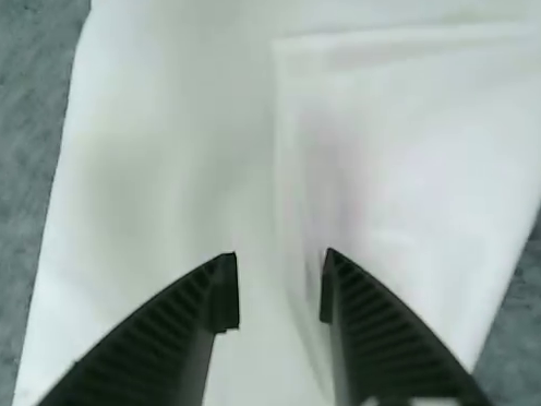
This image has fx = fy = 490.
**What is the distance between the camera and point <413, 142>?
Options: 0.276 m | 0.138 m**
0.138 m

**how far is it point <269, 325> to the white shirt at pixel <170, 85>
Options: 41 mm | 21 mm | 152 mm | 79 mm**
79 mm

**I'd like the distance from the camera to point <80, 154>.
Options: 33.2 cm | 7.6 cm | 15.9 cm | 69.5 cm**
15.9 cm

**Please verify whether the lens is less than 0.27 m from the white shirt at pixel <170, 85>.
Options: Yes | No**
Yes

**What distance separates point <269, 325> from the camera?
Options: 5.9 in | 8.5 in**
5.9 in

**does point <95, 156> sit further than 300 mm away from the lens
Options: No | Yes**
No

